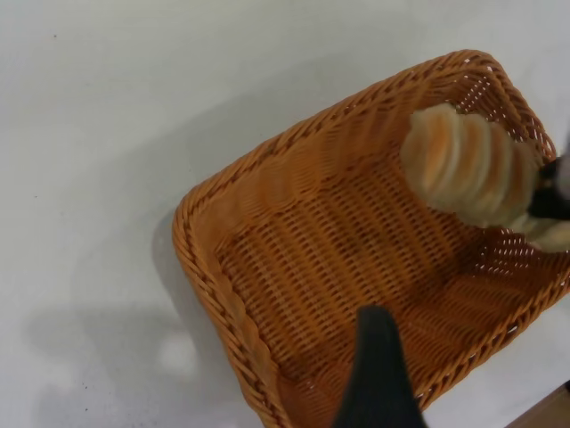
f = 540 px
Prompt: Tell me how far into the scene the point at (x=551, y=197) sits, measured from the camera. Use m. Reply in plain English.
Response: The image puts the point at (x=551, y=197) at a depth of 0.349m.

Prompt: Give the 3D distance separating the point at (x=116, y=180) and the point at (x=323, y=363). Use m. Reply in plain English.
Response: Straight-line distance, the point at (x=116, y=180) to the point at (x=323, y=363): 0.217m.

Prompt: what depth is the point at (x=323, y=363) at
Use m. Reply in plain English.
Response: The point at (x=323, y=363) lies at roughly 0.432m from the camera.

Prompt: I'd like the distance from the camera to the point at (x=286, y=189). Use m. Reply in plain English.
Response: The camera sees the point at (x=286, y=189) at a depth of 0.432m.

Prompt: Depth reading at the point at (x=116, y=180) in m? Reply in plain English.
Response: The range from the camera to the point at (x=116, y=180) is 0.428m.

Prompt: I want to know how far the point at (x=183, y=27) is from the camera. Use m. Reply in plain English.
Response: In camera coordinates, the point at (x=183, y=27) has a depth of 0.470m.

